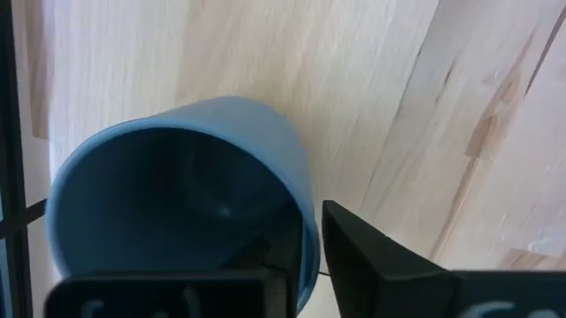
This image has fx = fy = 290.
[request] How should I move, left or right, to get my gripper in line with the grey-blue mug? Reply in plain English.
[reply] With the gripper as reference, the grey-blue mug sits to the left.
[request] How far to go forward till I'm level with the grey-blue mug in centimeters? Reply in plain English.
[reply] Projected onto the approach axis, the distance from the fingertips to the grey-blue mug comes to 4.7 cm.
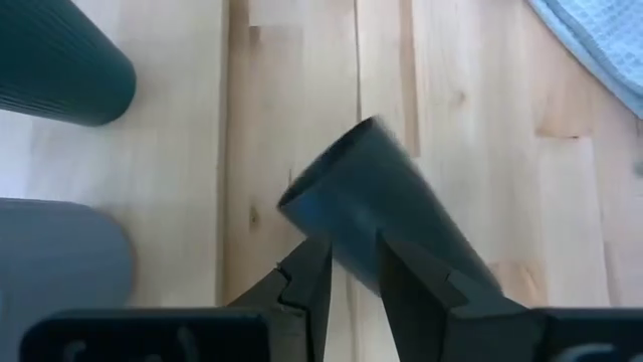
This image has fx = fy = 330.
[request] How should I move, left or right, to get my gripper in line with the dark teal tapered cup at pixel (67, 76)? Reply in plain English.
[reply] With the gripper as reference, the dark teal tapered cup at pixel (67, 76) sits to the left.
[request] How far to go forward till I'm level with the dark teal tapered cup at pixel (67, 76) in centimeters? Reply in plain English.
[reply] Projected onto the approach axis, the distance from the fingertips to the dark teal tapered cup at pixel (67, 76) comes to 7.0 cm.
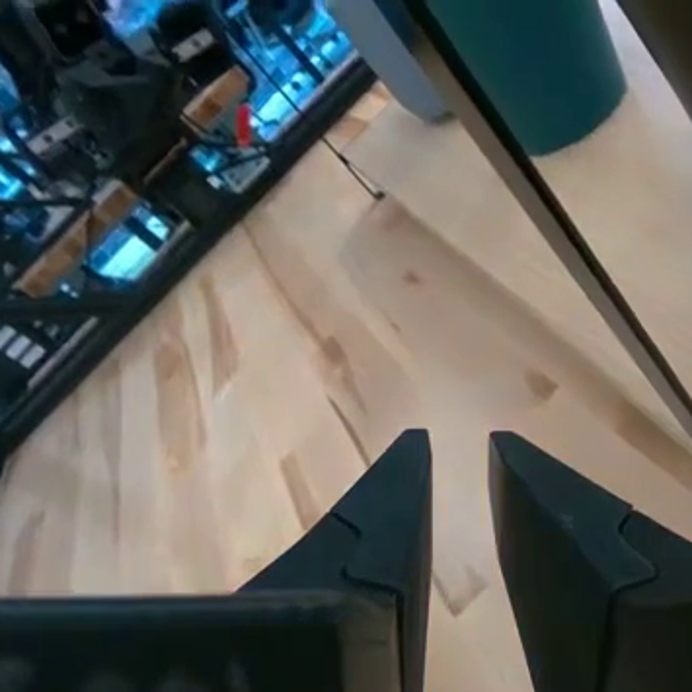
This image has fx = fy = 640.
[request] How should I move, left or right, to get my gripper in line with the dark teal tapered cup? Reply in plain English.
[reply] With the gripper as reference, the dark teal tapered cup sits to the right.
[request] How far to go forward till I'm level with the dark teal tapered cup in centimeters? Reply in plain English.
[reply] Projected onto the approach axis, the distance from the fingertips to the dark teal tapered cup comes to 17.1 cm.
